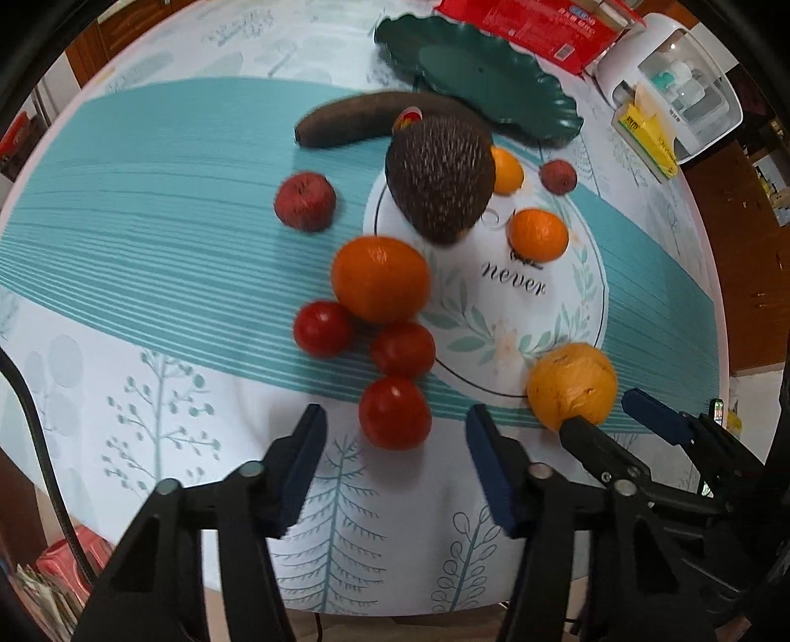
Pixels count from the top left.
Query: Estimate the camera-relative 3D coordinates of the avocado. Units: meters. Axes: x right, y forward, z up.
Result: (0.022, 0.128, 0.076)
